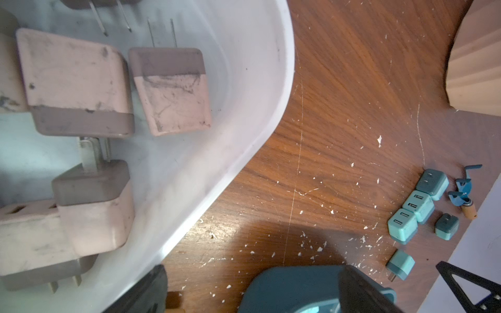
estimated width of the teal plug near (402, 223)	5.4 centimeters
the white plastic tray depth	13.8 centimeters
